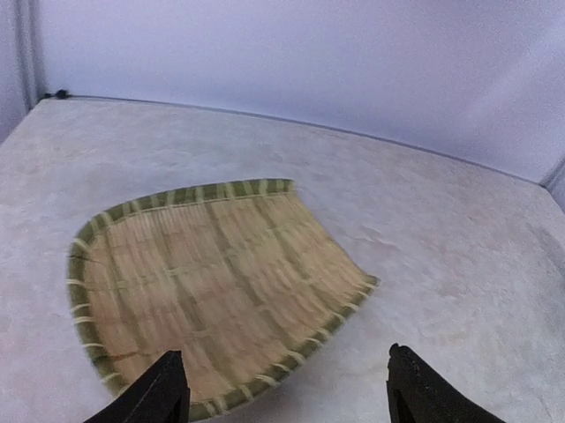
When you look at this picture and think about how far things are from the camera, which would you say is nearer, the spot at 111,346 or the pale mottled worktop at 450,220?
The spot at 111,346.
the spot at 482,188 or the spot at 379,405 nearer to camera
The spot at 379,405.
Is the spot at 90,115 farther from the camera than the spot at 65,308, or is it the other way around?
The spot at 90,115.
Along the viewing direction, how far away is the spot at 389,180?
About 0.406 metres.
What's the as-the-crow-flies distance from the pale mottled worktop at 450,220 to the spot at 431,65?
About 0.249 metres.
